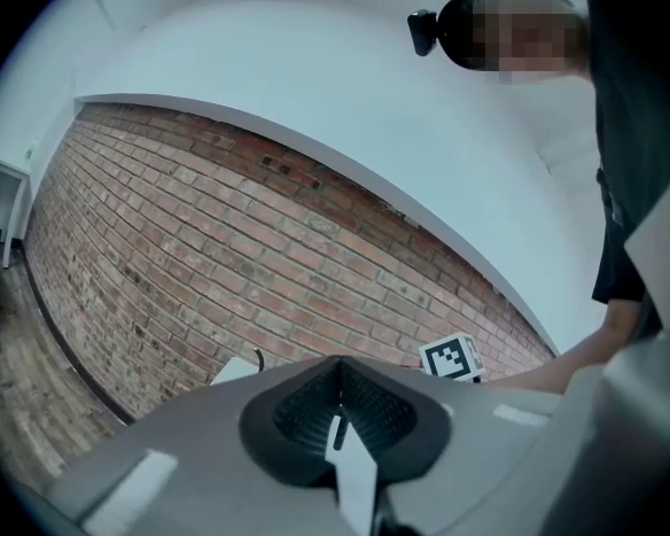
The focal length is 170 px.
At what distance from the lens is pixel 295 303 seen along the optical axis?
491 mm

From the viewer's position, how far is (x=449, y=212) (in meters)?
0.446

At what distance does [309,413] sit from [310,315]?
437mm

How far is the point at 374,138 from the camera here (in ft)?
1.352

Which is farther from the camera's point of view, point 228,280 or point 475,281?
point 475,281

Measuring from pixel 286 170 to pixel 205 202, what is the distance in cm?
27.1

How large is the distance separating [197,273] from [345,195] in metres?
0.514

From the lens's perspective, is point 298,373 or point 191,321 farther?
point 191,321

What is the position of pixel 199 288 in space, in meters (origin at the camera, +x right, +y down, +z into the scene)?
(-0.404, 0.059, 0.440)

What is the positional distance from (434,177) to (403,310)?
0.435 m

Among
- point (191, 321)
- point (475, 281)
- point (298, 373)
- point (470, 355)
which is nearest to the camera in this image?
point (298, 373)

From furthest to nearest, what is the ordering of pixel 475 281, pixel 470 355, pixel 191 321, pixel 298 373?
pixel 475 281 → pixel 191 321 → pixel 470 355 → pixel 298 373

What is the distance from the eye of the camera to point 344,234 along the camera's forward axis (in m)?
0.528

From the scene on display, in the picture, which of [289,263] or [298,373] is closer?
[298,373]

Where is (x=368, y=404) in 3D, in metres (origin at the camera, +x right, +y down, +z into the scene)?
(0.017, 0.070, 0.074)

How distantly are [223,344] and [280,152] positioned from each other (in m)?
0.632

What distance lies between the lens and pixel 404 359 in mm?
544

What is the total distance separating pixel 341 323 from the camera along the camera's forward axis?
0.512 m

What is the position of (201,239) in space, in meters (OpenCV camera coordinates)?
(-0.402, -0.088, 0.448)

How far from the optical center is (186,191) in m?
0.441

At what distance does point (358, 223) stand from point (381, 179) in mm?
154

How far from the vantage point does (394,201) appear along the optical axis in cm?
48.9

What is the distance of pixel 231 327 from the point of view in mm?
452
